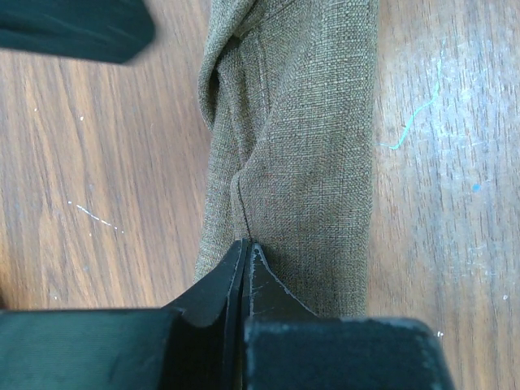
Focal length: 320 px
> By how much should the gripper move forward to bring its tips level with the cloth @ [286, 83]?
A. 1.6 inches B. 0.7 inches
A
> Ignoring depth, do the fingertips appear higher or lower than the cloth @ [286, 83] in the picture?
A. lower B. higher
A
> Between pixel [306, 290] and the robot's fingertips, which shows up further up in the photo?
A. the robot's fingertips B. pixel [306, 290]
A
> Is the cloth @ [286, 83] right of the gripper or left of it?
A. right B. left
A
